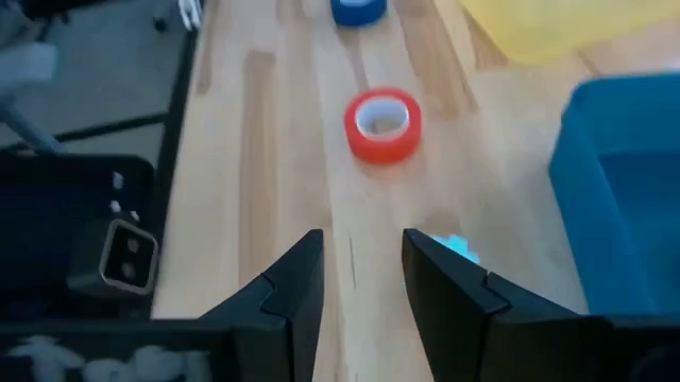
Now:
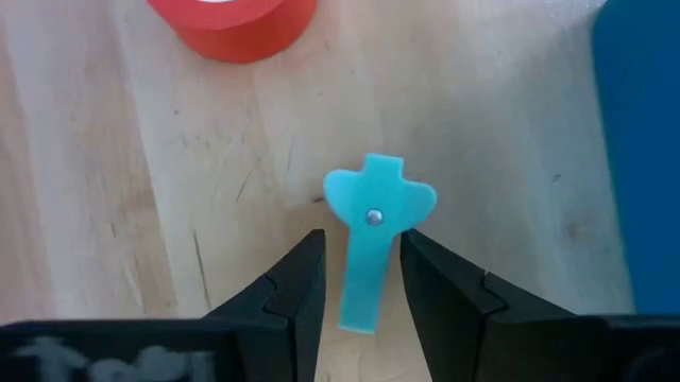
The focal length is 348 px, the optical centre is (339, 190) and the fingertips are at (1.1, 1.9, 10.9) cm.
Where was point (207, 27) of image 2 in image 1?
[365, 146]
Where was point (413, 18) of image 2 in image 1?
[465, 152]
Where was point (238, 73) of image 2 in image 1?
[379, 171]
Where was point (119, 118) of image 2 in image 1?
[321, 185]
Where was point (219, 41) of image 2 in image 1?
[370, 153]
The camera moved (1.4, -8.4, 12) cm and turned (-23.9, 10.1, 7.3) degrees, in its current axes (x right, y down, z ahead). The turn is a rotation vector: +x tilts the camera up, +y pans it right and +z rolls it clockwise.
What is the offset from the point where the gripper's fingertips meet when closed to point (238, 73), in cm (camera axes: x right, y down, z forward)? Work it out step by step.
Match in image 1: (379, 171)
Lens distortion: small
Corrected for the turn = (379, 171) rotated by (23.9, -10.1, -7.3) degrees = (305, 11)
Parallax in x = 305 − 238 = 67 px
Pixels from centre = 305 − 339 = -34 px
Depth = (focal length × move right − pixels from centre × move ahead) ÷ parallax = (348 × 1.4 − (-34) × 12) ÷ 67 = (487.2 − (-408)) ÷ 67 = 895.2 ÷ 67 = 13.4 cm
Right of the camera = (x − centre x) × depth ÷ focal length = (238 − 339) × 13.4 ÷ 348 = -3.9 cm
Down from the camera = (y − centre y) × depth ÷ focal length = (73 − 190) × 13.4 ÷ 348 = -4.5 cm
From the fingertips = (right, down, depth) − fingertips = (-3.9, -4.5, 13.4) − (1.1, 1.9, 10.9) = (-5.0, -6.4, 2.5) cm
Is that point where the fingertips would close? no
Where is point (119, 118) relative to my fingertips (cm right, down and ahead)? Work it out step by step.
Match in image 1: (321, 185)
Lens distortion: small
Corrected for the turn = (321, 185) rotated by (23.9, -10.1, -7.3) degrees = (242, 35)
Parallax in x = 242 − 119 = 123 px
Pixels from centre = 242 − 339 = -97 px
Depth = (focal length × move right − pixels from centre × move ahead) ÷ parallax = (348 × 1.4 − (-97) × 12) ÷ 123 = (487.2 − (-1164)) ÷ 123 = 1651.2 ÷ 123 = 13.4 cm
Right of the camera = (x − centre x) × depth ÷ focal length = (119 − 339) × 13.4 ÷ 348 = -8.5 cm
Down from the camera = (y − centre y) × depth ÷ focal length = (118 − 190) × 13.4 ÷ 348 = -2.8 cm
From the fingertips = (right, down, depth) − fingertips = (-8.5, -2.8, 13.4) − (1.1, 1.9, 10.9) = (-9.6, -4.7, 2.5) cm
Is that point where the fingertips would close? no
